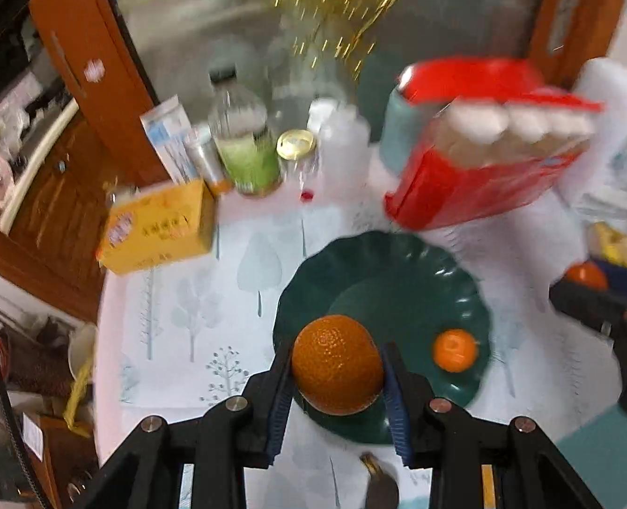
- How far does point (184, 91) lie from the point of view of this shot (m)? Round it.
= 0.34
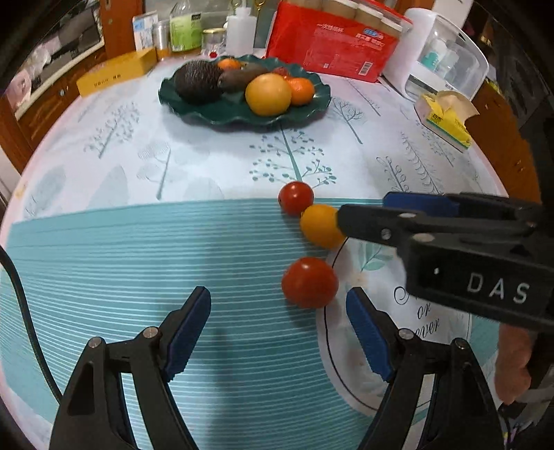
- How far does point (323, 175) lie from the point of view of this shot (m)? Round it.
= 0.20
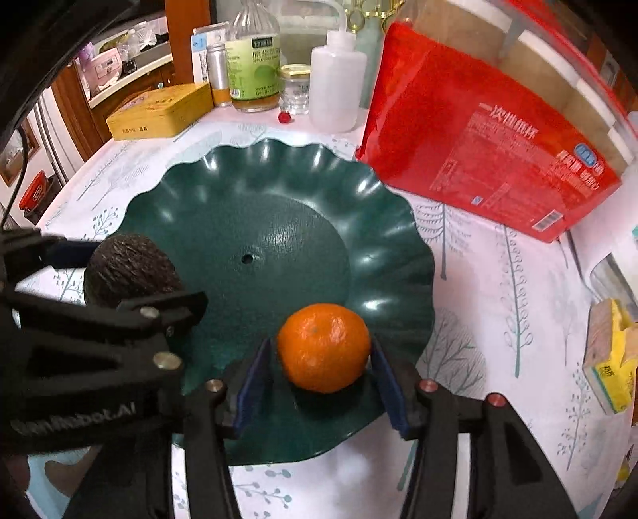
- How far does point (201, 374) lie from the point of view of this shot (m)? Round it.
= 0.12
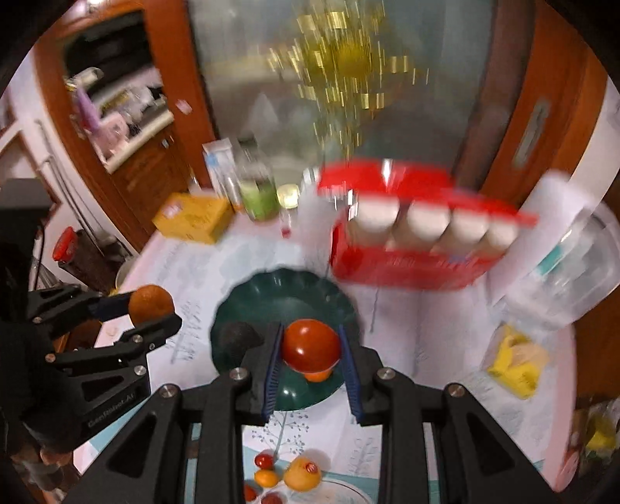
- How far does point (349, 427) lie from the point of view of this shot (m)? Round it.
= 0.29
